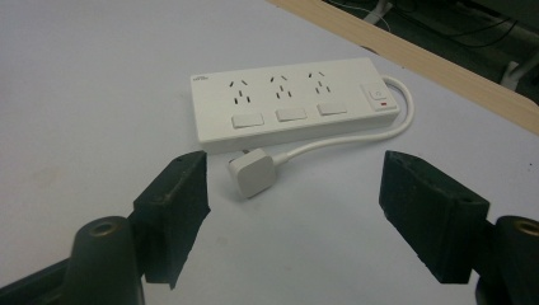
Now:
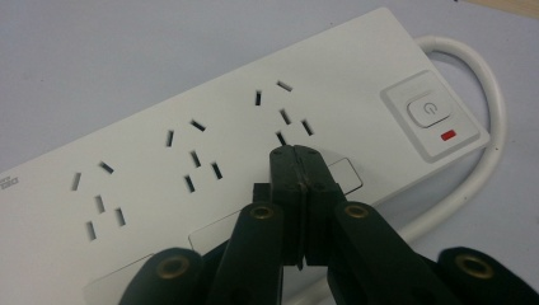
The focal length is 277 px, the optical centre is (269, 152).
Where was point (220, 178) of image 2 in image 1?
[290, 97]
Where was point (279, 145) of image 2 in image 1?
[315, 92]
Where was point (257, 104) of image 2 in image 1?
[309, 77]
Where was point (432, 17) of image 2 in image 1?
[391, 71]
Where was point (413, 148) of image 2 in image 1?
[369, 105]
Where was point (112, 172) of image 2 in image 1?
[246, 84]
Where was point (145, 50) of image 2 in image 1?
[255, 51]
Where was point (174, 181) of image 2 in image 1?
[272, 93]
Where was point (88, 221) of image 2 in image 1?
[235, 97]
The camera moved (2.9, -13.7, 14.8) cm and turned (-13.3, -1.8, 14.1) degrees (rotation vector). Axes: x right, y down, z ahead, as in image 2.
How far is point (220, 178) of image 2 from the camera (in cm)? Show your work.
Same point in image 1: (290, 97)
Lens distortion: small
With the camera's turn undone = (290, 97) rotated by (13.3, 1.8, -14.1) degrees = (277, 21)
Shift in y = 21 − 178 = -157 px
Pixels from centre = 21 − 152 = -131 px
Depth = (focal length × move down − pixels from centre × move ahead) ÷ shift = (277 × (-13.7) − (-131) × 14.8) ÷ (-157) = (-3794.9 − (-1938.8)) ÷ (-157) = -1856.1 ÷ (-157) = 11.8 cm
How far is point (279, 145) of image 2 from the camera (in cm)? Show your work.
Same point in image 1: (315, 92)
Lens distortion: small
With the camera's turn undone = (315, 92) rotated by (13.3, 1.8, -14.1) degrees = (302, 8)
Shift in y = 8 − 145 = -137 px
Pixels from centre = 8 − 152 = -144 px
Depth = (focal length × move down − pixels from centre × move ahead) ÷ shift = (277 × (-13.7) − (-144) × 14.8) ÷ (-137) = (-3794.9 − (-2131.2)) ÷ (-137) = -1663.7 ÷ (-137) = 12.1 cm
